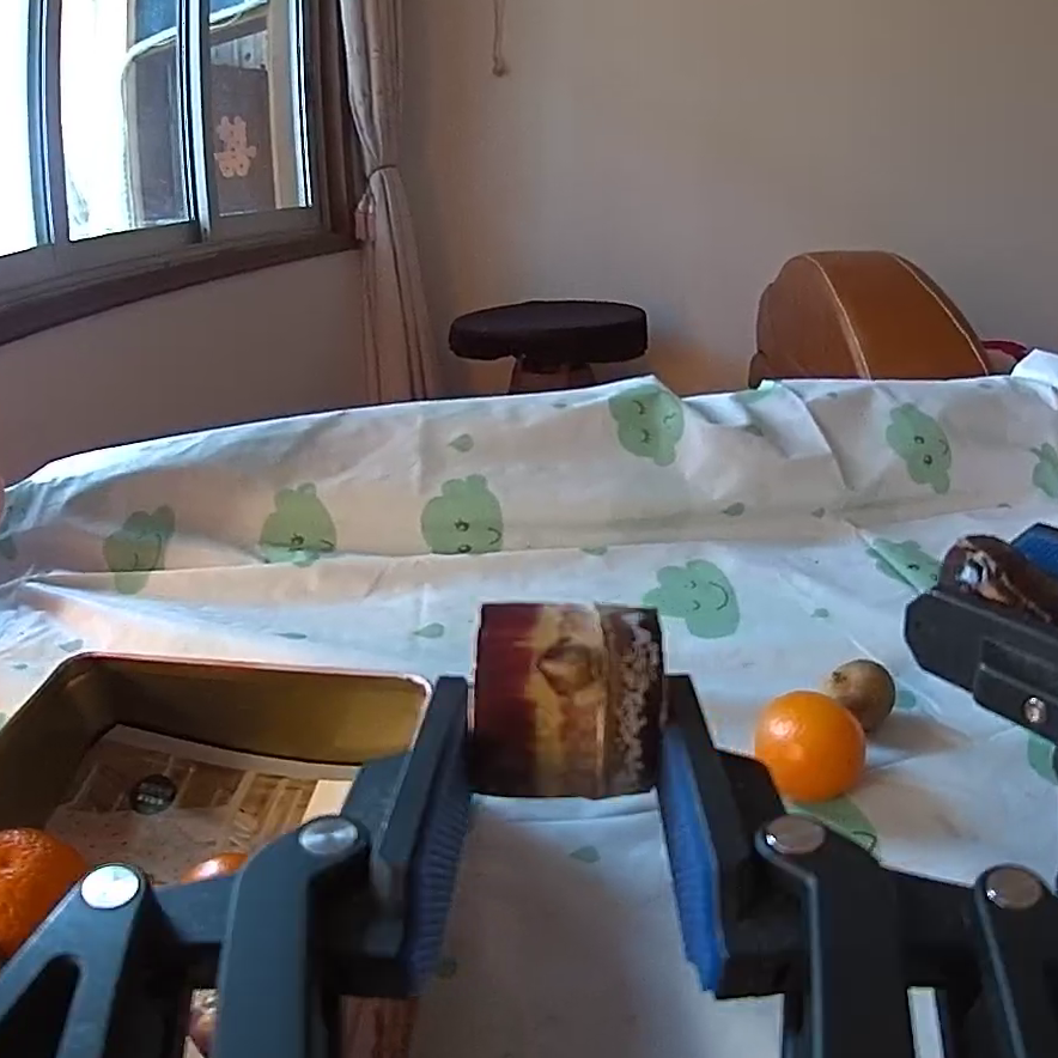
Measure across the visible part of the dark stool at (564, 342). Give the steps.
Real span ≈ 55.7 cm
Endpoints: (455, 355), (646, 333)
Span in pixels = √((646 − 455)² + (355 − 333)²) = 192 px
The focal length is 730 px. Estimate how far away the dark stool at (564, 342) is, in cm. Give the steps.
Depth = focal length × real span / span in pixels = 730 × 55.7 / 192 = 211.8 cm
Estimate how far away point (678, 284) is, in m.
2.396
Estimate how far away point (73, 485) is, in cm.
38.0
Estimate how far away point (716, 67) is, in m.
2.075
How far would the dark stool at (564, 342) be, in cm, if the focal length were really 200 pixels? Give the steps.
Depth = focal length × real span / span in pixels = 200 × 55.7 / 192 = 58.0 cm
